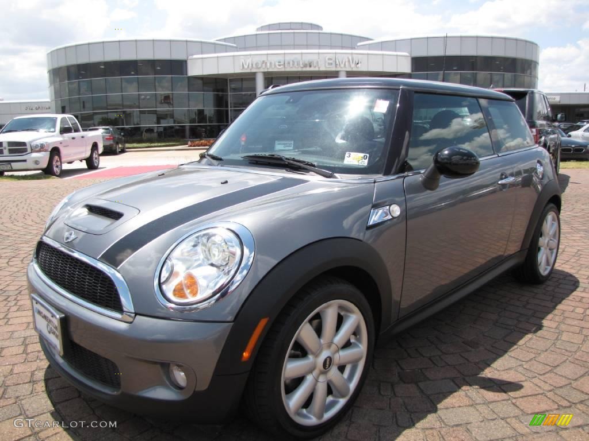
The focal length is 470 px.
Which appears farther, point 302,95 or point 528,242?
point 528,242

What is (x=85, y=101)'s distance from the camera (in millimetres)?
35094

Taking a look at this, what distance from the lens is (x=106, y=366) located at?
2041 mm

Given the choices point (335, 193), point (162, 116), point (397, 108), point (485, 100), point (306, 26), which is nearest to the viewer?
point (335, 193)

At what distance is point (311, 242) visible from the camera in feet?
6.88

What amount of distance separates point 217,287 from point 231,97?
36749 millimetres

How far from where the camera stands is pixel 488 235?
10.9 ft

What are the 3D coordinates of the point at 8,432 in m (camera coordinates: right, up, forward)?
(-1.38, -1.02, 2.28)

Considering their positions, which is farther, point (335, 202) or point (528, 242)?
point (528, 242)

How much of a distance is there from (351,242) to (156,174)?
1588 millimetres

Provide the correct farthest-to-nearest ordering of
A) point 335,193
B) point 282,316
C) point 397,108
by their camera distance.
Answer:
1. point 397,108
2. point 335,193
3. point 282,316

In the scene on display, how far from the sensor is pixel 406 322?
8.96 ft

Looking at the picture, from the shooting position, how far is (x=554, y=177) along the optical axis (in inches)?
170

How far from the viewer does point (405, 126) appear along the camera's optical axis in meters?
2.76

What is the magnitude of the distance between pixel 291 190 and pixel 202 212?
0.47 m

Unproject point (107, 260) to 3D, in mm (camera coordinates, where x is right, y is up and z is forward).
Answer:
(-804, -174, 2033)

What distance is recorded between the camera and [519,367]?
2893 mm

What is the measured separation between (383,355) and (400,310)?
0.55 meters

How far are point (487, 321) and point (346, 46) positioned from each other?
46389mm

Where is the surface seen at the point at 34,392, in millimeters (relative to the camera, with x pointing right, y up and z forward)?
(-1444, -955, 2625)

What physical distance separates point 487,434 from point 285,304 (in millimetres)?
1212

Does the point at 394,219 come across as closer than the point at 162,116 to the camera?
Yes

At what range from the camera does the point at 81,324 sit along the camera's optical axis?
2.02 meters
